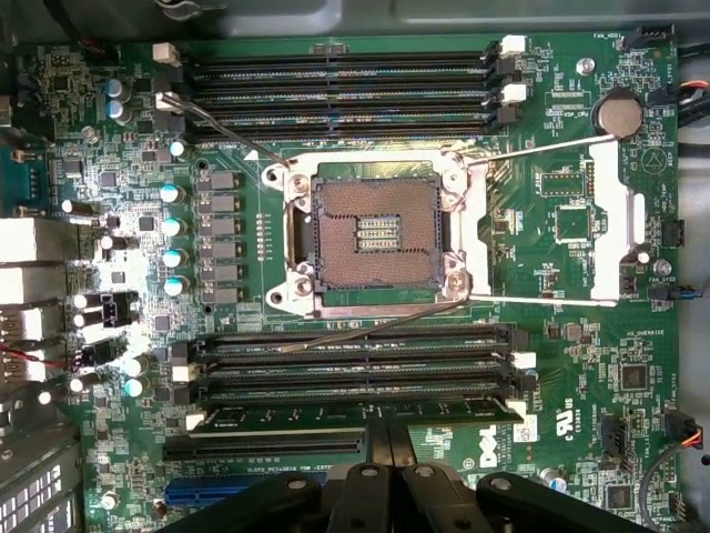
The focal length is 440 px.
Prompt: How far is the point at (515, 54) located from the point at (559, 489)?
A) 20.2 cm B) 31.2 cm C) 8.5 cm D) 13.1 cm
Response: A

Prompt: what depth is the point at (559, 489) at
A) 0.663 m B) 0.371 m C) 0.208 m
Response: C

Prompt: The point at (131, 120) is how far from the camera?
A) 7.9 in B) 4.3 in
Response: A

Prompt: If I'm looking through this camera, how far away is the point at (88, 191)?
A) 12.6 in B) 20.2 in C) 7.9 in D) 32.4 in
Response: C

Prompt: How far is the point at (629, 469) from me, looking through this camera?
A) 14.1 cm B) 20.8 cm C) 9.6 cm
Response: B

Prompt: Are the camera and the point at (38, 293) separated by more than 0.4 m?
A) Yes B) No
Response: B

